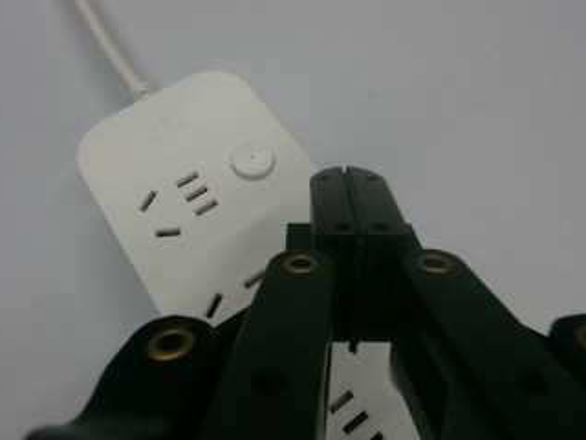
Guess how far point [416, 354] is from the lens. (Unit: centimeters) 7.0
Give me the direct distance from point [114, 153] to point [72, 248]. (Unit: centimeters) 4.7
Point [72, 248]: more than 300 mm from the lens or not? No.
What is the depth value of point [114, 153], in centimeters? 14.1
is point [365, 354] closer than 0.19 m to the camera Yes.
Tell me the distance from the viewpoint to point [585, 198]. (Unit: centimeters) 16.3
